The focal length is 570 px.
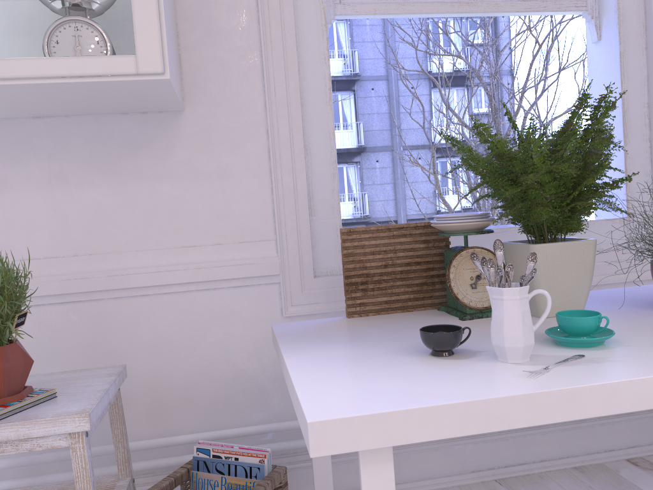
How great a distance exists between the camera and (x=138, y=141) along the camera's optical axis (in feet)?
5.50

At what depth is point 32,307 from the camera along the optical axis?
64.9 inches

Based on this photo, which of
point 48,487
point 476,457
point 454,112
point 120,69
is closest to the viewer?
point 120,69

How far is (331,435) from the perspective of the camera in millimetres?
765

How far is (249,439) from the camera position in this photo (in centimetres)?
177

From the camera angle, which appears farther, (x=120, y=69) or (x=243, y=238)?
(x=243, y=238)

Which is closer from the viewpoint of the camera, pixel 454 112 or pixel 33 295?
pixel 33 295

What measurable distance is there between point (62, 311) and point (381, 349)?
1.04m

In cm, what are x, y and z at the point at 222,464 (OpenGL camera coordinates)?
(-26, -56, -144)

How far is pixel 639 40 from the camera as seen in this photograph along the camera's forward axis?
6.46 feet

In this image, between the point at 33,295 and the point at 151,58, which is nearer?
the point at 151,58

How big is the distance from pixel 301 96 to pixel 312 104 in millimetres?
43

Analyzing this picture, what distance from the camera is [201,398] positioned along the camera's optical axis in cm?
174

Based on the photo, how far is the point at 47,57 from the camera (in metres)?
1.26

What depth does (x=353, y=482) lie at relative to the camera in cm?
180

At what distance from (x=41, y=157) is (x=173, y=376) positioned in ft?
2.46

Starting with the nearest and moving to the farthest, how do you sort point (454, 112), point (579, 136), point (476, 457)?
point (579, 136) < point (476, 457) < point (454, 112)

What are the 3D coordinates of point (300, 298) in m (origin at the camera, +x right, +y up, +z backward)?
(-0.08, -0.17, -1.77)

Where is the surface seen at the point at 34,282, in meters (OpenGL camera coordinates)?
(-0.84, -0.11, -1.63)

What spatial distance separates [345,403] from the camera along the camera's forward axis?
2.70 feet

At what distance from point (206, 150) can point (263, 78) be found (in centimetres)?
28

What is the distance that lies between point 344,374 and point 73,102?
3.43 ft

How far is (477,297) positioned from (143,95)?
99 cm
